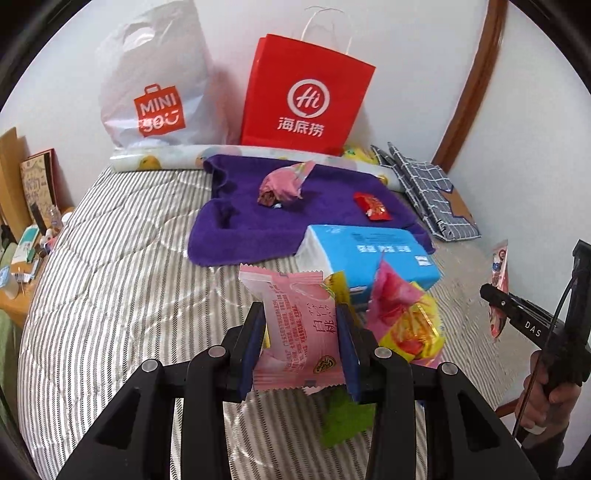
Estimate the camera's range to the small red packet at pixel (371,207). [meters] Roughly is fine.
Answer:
approx. 0.38 m
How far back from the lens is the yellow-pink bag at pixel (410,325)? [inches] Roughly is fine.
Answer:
approx. 6 in
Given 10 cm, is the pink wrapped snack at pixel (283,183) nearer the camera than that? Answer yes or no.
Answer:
no
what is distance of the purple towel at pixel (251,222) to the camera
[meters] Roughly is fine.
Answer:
approx. 0.30 m
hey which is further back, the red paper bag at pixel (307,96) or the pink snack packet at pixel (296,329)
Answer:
the red paper bag
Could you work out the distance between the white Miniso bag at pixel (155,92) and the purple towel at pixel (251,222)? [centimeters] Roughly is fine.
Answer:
approx. 29 cm
